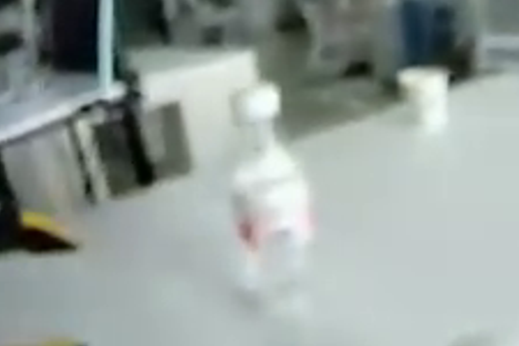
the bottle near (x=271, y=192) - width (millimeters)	54
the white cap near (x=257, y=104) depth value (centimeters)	32.9
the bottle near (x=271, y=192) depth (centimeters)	33.4
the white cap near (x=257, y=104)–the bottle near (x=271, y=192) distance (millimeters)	61
